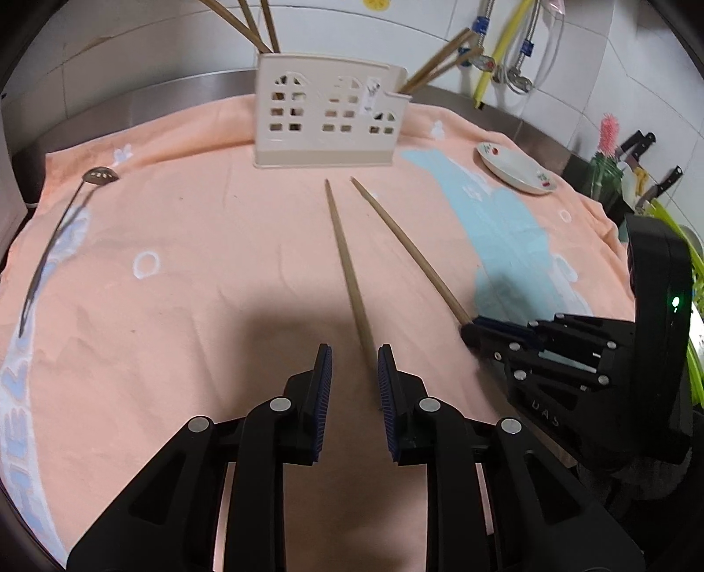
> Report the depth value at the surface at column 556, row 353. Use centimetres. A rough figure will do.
Somewhere near 15 cm.
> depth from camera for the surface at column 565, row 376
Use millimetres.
That's 104 mm.
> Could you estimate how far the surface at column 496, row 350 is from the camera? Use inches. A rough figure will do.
Close to 6 in.
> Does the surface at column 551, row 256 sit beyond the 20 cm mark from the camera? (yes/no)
Yes
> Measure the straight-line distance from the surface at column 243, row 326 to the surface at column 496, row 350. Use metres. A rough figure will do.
About 0.16 m, straight-line.
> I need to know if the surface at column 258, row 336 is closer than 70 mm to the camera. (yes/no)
No
